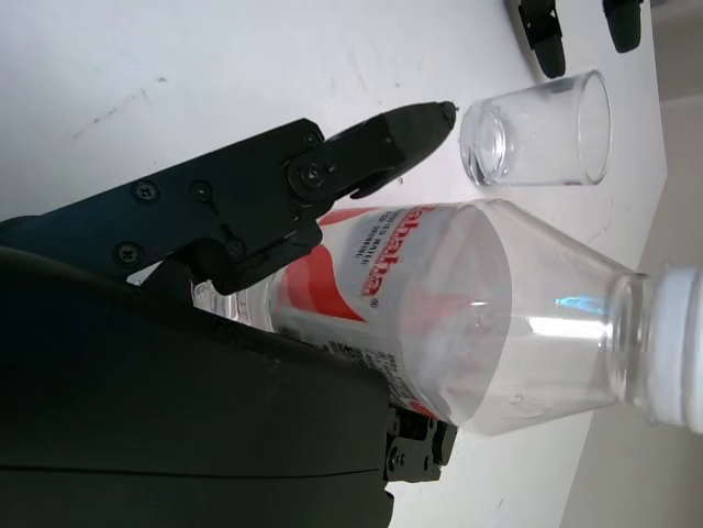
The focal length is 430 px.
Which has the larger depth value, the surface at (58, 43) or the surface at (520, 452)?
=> surface at (520, 452)
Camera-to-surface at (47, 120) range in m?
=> 0.136
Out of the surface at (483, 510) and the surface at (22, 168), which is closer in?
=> surface at (22, 168)
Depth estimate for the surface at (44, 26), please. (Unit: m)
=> 0.133
